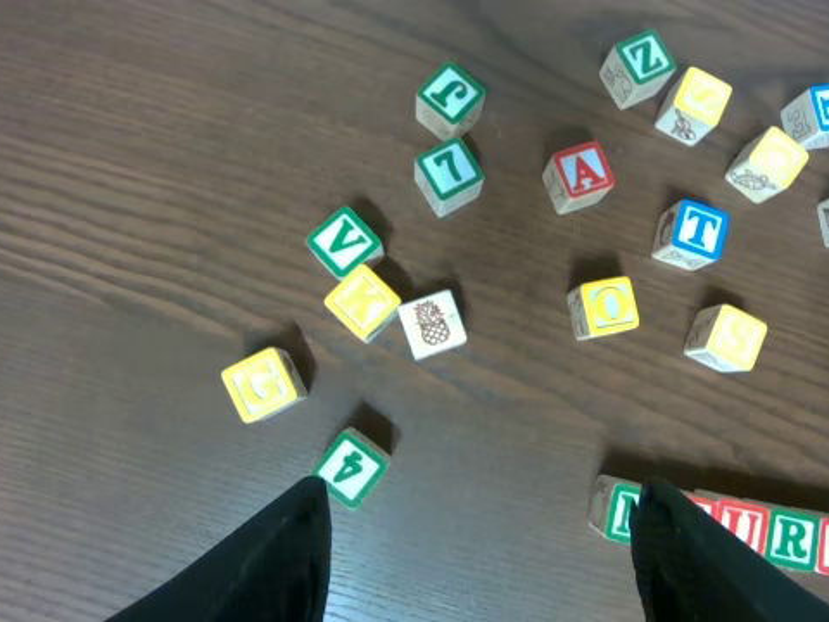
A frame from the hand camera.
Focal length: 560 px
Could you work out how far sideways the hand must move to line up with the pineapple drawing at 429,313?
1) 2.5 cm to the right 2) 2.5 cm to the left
2

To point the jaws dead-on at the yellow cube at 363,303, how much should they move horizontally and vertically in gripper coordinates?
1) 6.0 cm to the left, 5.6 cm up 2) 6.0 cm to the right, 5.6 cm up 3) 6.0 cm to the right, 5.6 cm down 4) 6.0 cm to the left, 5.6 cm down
4

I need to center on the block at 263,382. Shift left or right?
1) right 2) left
2

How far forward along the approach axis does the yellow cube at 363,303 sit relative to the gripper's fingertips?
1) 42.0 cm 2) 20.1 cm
2

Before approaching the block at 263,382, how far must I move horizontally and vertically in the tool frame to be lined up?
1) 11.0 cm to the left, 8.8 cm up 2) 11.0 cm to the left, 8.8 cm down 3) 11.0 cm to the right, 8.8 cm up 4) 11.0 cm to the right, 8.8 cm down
2

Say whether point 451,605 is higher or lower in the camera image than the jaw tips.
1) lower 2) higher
1

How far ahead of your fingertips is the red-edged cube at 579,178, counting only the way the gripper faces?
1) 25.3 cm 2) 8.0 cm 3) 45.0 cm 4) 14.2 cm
1

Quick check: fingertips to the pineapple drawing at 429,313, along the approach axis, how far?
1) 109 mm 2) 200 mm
2

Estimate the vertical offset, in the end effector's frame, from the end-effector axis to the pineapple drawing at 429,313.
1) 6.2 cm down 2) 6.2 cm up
1

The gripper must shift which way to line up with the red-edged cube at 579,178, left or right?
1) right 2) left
1

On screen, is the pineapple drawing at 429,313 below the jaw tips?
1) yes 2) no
2

